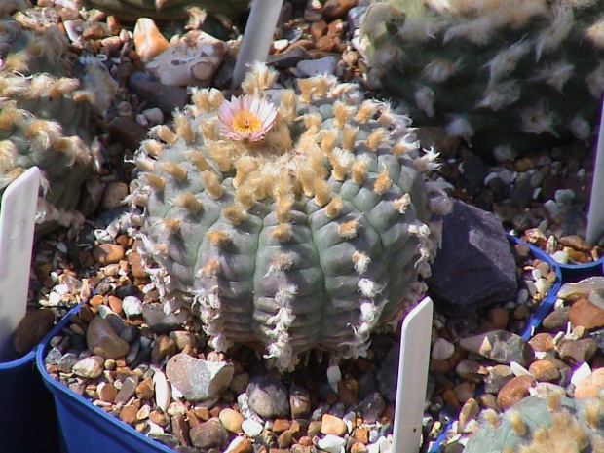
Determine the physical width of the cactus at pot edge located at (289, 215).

10.7 cm

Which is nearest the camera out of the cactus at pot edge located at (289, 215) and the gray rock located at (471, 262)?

the cactus at pot edge

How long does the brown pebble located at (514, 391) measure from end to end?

1.6 cm

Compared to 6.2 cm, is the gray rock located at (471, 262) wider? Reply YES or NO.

NO

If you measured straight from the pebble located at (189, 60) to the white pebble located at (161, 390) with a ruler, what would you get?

18.0 cm

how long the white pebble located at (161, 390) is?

1.6 cm

